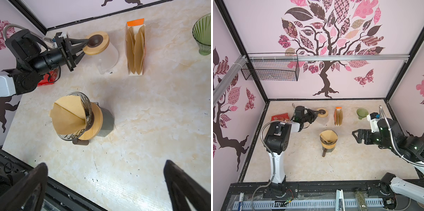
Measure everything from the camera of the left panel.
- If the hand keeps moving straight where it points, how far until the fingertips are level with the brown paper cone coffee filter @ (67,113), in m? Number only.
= 0.199
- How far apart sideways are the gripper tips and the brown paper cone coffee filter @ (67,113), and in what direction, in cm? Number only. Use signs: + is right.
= -9.5
